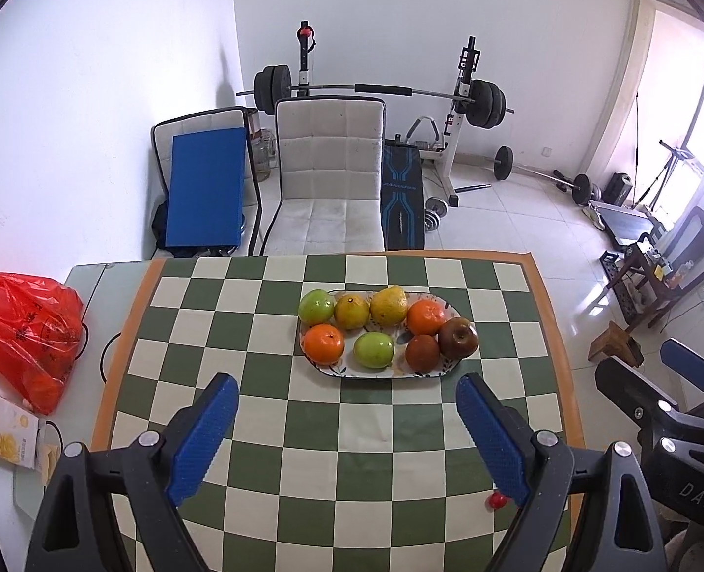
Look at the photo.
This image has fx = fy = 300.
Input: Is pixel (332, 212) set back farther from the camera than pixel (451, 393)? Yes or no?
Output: Yes
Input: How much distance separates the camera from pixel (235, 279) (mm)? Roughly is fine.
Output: 555 mm
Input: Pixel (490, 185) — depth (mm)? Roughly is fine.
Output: 2057 mm
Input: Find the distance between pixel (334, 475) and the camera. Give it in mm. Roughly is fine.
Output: 360 mm
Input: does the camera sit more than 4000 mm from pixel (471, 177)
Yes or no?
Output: No
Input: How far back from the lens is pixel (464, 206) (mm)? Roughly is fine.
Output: 1866 mm
